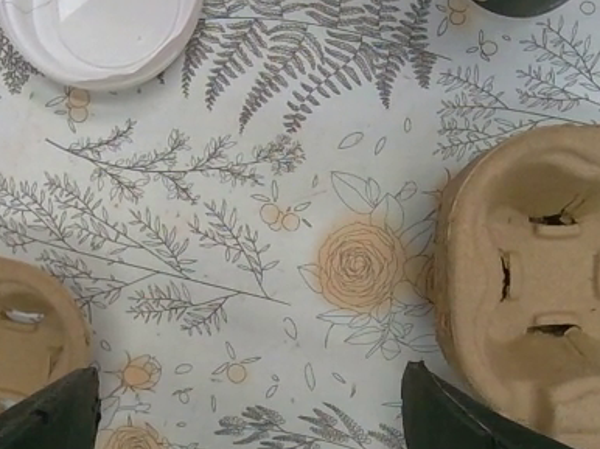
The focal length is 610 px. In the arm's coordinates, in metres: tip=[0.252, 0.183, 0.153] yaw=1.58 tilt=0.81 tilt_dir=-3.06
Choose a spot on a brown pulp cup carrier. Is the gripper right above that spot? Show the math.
Brown pulp cup carrier: pixel (591, 291)
Where the gripper would land: (278, 327)
Gap right in the image ≈ 0.130 m
Gap up in the image ≈ 0.019 m
Image right, in the arm's axes = (cos(yaw), sin(yaw)) = (cos(1.58), sin(1.58)) = (-0.009, 1.000)
Image up, in the arm's axes = (-sin(yaw), cos(yaw)) = (-1.000, -0.009)
Move = gap right × image right + gap up × image up = 0.130 × (-0.009, 1.000) + 0.019 × (-1.000, -0.009) = (-0.020, 0.130) m
Goal = tip + move = (0.252, 0.183) + (-0.020, 0.130) = (0.232, 0.313) m
Distance to move = √((-0.020)² + 0.130²) = 0.132 m
Lined up (within 0.02 m)? 0.132 ≥ 0.02, so no
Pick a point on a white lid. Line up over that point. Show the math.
White lid: pixel (97, 2)
Where the gripper would land: (278, 327)
Gap right in the image ≈ -0.080 m
Gap up in the image ≈ 0.147 m
Image right, in the arm's axes = (cos(yaw), sin(yaw)) = (cos(1.58), sin(1.58)) = (-0.009, 1.000)
Image up, in the arm's axes = (-sin(yaw), cos(yaw)) = (-1.000, -0.009)
Move = gap right × image right + gap up × image up = -0.080 × (-0.009, 1.000) + 0.147 × (-1.000, -0.009) = (-0.146, -0.081) m
Goal = tip + move = (0.252, 0.183) + (-0.146, -0.081) = (0.106, 0.102) m
Distance to move = √((-0.146)² + (-0.081)²) = 0.167 m
Already lined up (within 0.02 m)? 0.167 ≥ 0.02, so no
